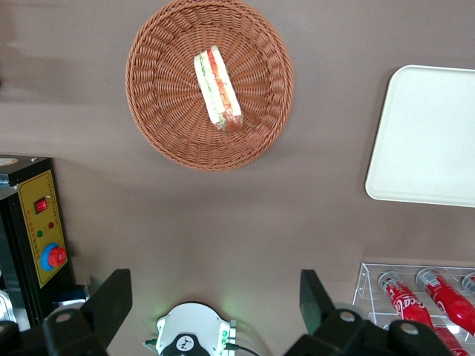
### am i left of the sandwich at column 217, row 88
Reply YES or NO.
NO

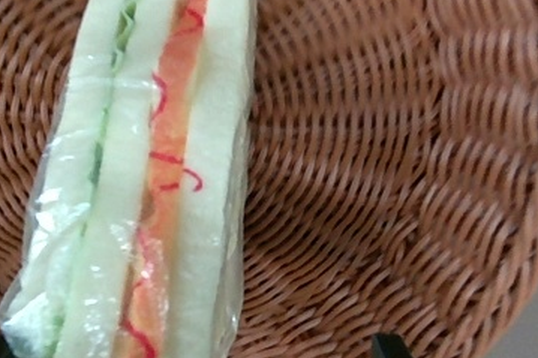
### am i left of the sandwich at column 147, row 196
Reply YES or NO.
NO

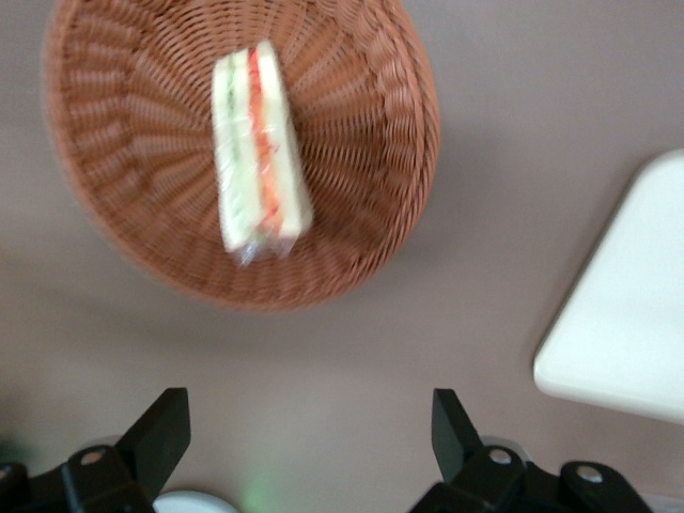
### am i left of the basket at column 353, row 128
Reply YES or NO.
YES

